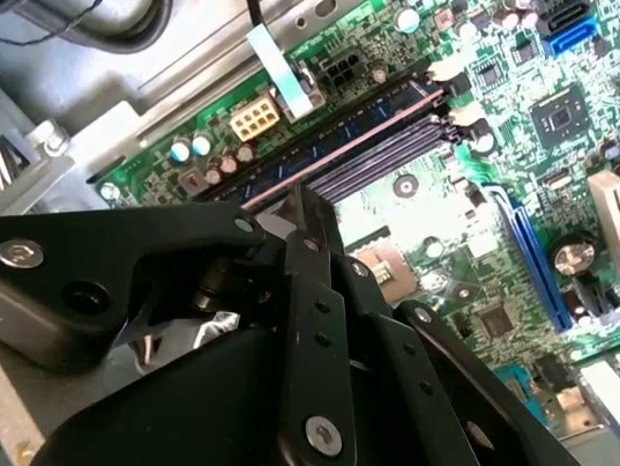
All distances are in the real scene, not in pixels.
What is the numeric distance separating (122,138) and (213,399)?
0.554ft

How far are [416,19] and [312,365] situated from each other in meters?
0.148

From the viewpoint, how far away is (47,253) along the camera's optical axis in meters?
0.070

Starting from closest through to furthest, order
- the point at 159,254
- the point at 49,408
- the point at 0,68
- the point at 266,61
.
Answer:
the point at 49,408 → the point at 159,254 → the point at 266,61 → the point at 0,68

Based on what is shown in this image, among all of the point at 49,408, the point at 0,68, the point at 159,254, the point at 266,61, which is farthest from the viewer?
the point at 0,68

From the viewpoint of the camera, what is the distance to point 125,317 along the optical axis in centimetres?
6.8

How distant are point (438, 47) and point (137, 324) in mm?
159

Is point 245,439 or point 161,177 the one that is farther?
point 161,177

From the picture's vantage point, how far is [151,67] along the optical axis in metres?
0.197

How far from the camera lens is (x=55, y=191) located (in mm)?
220

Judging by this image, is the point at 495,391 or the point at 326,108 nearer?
the point at 495,391

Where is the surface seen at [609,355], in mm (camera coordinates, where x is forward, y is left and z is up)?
(280, -179, -73)

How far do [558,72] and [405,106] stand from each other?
3.08 inches

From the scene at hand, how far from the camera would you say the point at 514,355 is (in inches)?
11.00

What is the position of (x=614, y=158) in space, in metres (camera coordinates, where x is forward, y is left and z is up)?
(0.216, -0.141, 0.034)

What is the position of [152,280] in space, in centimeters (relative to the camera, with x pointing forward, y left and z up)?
(9.6, 3.4, -1.0)

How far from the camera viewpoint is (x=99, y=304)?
0.228ft

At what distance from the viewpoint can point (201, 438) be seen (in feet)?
0.202

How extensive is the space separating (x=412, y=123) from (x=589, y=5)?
0.250 ft

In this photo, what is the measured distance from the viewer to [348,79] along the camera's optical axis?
0.601ft

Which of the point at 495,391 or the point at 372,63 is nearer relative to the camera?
the point at 495,391

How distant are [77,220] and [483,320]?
23.4 cm

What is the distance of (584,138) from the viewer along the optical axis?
210mm
